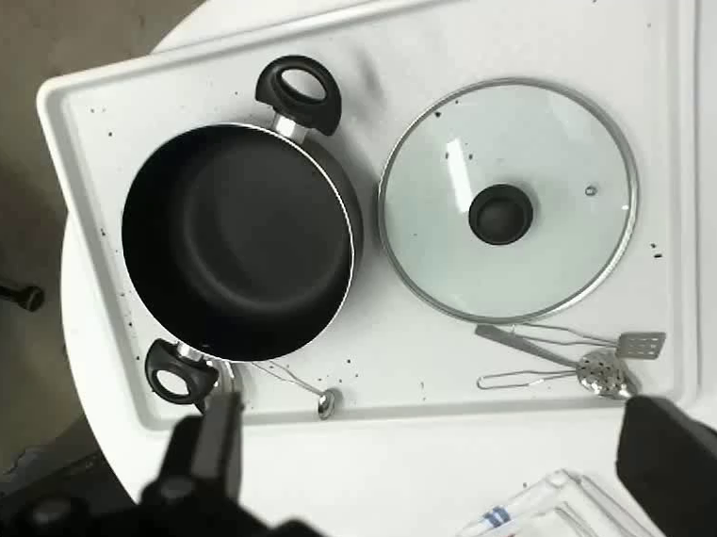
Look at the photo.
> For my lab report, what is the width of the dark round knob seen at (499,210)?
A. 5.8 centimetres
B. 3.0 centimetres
A
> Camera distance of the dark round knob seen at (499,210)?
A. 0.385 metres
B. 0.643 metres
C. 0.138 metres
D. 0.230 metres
B
